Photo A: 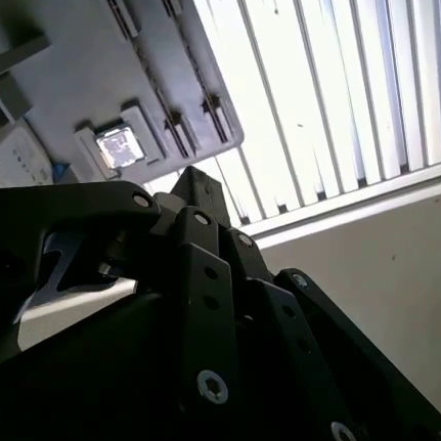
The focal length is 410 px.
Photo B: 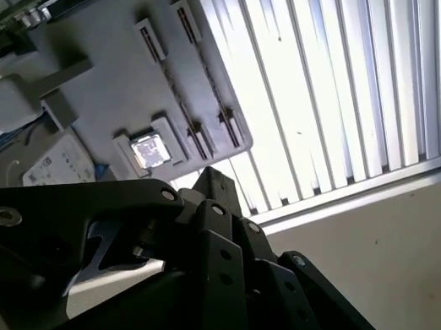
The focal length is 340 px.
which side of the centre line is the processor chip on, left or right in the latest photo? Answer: left
